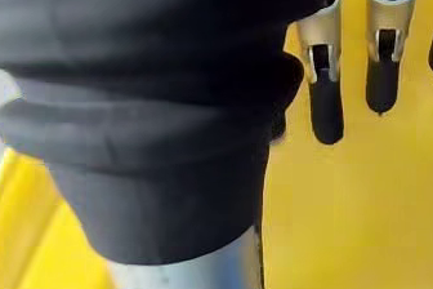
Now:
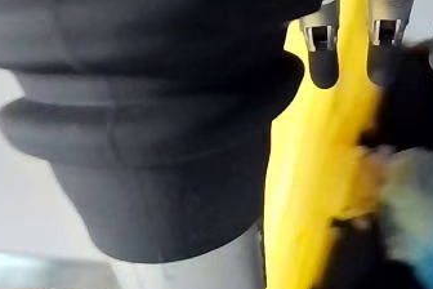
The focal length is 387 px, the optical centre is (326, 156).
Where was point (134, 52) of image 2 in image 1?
on the gripper
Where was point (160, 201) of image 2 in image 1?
on the gripper
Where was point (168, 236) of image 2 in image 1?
on the gripper
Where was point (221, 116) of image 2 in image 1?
on the gripper
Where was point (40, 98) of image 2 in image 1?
on the gripper
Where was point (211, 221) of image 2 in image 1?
on the gripper
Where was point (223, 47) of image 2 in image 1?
on the gripper
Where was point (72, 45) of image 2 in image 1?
on the gripper
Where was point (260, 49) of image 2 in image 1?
on the gripper
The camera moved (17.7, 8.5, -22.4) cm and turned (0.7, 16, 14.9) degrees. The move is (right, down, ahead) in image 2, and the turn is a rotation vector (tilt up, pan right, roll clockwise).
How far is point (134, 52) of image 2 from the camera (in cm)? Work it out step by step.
In image 1: it moves with the camera, so can't triangulate
Estimated depth ≈ 4.4 cm
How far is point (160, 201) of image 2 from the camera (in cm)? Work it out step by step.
In image 1: it moves with the camera, so can't triangulate
Estimated depth ≈ 5.2 cm
